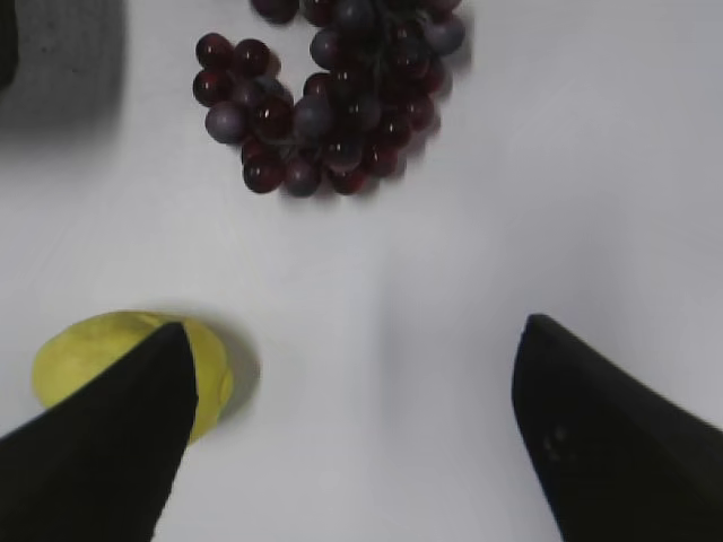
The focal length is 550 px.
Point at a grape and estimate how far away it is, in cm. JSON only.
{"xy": [339, 102], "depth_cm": 24.7}
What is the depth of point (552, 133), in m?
0.285
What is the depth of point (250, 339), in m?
0.288
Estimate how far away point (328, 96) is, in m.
0.245
